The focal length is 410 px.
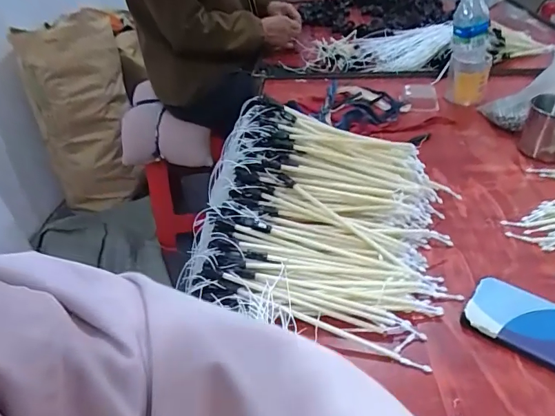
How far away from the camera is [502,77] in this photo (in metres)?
1.045

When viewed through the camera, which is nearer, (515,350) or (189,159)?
(515,350)

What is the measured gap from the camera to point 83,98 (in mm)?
1609

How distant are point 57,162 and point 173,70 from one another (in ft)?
2.356

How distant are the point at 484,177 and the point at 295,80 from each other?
544 millimetres

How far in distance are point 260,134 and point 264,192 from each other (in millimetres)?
79

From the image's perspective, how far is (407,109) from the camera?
0.847 meters

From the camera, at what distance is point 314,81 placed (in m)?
1.015

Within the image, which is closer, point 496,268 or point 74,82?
point 496,268

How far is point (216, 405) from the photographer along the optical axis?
0.167m

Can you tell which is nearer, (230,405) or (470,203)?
(230,405)

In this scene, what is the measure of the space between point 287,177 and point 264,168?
0.100 ft

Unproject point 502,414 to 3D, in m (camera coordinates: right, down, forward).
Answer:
(0.199, 0.182, 0.348)

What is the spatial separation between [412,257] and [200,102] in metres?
0.849

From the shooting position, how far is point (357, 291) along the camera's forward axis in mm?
439

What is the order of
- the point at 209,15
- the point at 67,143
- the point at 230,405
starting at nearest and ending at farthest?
the point at 230,405, the point at 209,15, the point at 67,143

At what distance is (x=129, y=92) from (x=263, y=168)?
125.4cm

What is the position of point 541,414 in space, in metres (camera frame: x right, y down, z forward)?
(0.232, 0.182, 0.344)

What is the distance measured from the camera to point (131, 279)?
21.5 cm

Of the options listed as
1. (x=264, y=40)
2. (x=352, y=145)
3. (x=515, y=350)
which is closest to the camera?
(x=515, y=350)

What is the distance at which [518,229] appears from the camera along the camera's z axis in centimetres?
53.0

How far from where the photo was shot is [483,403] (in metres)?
0.358

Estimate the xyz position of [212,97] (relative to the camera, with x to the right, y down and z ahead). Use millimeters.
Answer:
(-176, -304, 1147)
